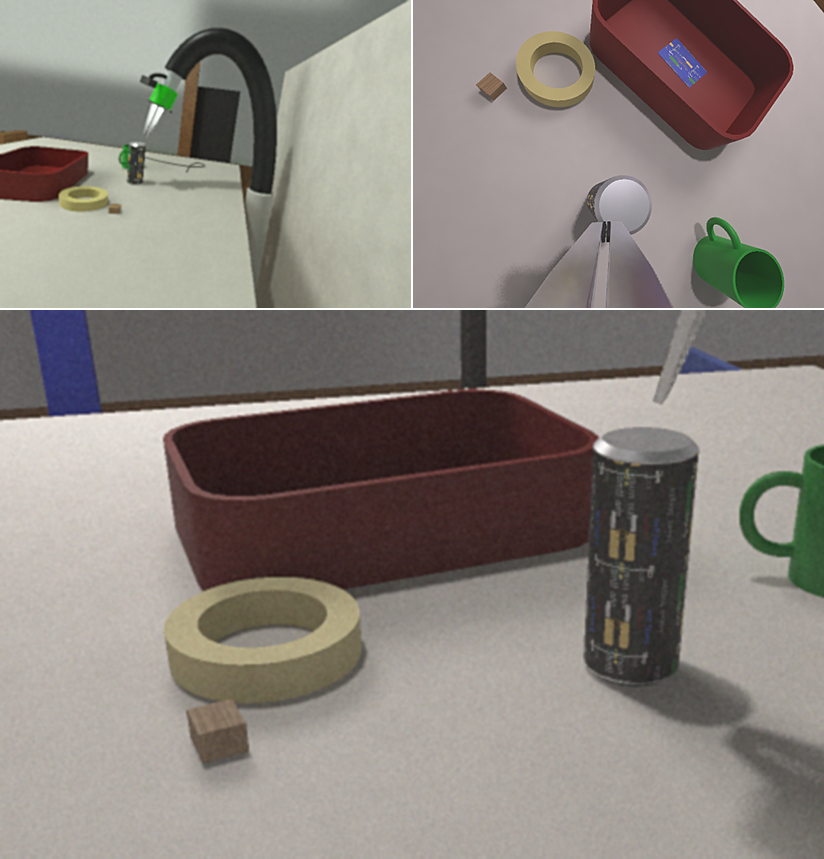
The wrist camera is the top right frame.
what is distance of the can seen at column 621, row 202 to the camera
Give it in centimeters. 18.0 centimeters
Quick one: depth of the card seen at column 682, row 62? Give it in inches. 14.9 inches
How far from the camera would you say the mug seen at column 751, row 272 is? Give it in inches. 11.5 inches
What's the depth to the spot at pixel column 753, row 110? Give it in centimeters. 34.0 centimeters
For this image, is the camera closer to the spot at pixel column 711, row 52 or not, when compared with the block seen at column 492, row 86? No
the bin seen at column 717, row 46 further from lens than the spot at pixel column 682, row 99 Yes
